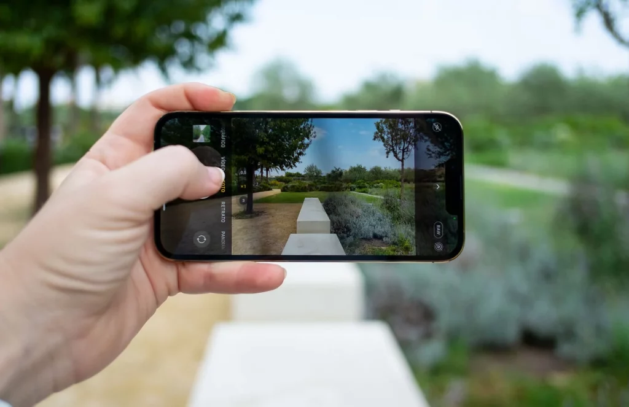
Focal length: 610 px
Am I right that the smartphone is wider than 9 centimetres? Yes or no?
Answer: No.
How far is the smartphone from me, looking through this camera in centimeters? Round it. Write numbers in words.
Answer: Twenty-eight centimetres.
Give the true size of the smartphone along its longest axis. I need it in centimeters. Round it. Write numbers in words.
Answer: Fifteen centimetres.
